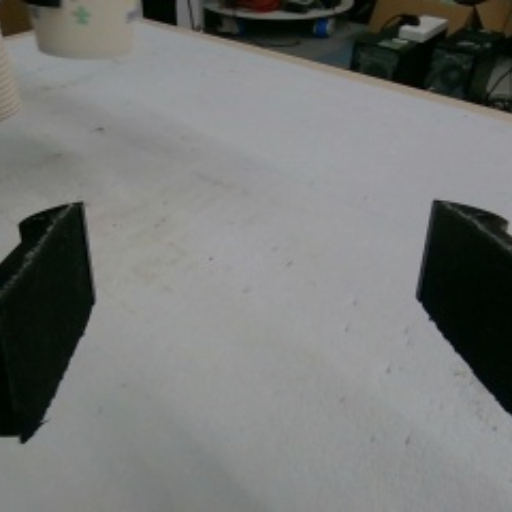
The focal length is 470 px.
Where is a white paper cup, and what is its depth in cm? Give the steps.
Position in the image: (82, 28)
Opposite edges: (35, 29), (133, 29)
Span in pixels = 133 - 35 = 98 px
True span ≈ 5.3 cm
Depth = focal length * true span / span in pixels = 470 * 5.3 / 98 = 25.4 cm
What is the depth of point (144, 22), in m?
0.649
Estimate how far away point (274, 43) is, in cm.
268.3
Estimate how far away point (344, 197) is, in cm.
31.1
